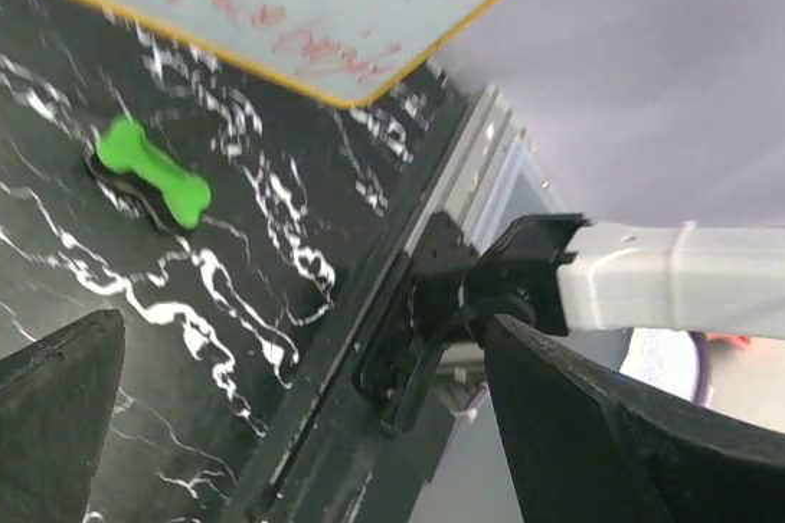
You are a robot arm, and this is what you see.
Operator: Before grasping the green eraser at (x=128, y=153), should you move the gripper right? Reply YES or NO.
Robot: NO
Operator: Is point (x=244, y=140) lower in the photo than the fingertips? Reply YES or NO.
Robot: NO.
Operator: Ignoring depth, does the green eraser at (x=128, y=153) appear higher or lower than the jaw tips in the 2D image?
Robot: In the 2D image, the green eraser at (x=128, y=153) appears higher than the jaw tips.
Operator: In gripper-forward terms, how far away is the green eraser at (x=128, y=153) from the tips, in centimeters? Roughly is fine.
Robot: Projected onto the approach axis, the distance from the fingertips to the green eraser at (x=128, y=153) comes to 20 cm.
